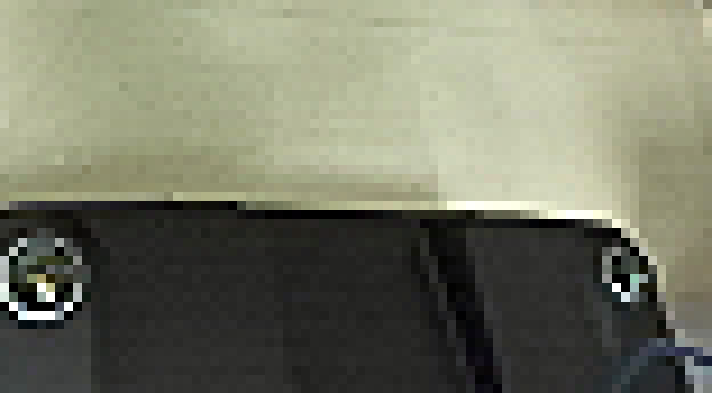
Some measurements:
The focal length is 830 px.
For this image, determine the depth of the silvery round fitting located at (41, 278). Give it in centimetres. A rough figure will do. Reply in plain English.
Approximately 51 centimeters.
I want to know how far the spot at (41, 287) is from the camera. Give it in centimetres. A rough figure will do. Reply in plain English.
Roughly 51 centimeters.
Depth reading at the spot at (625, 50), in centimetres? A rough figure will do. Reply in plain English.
Around 141 centimeters.
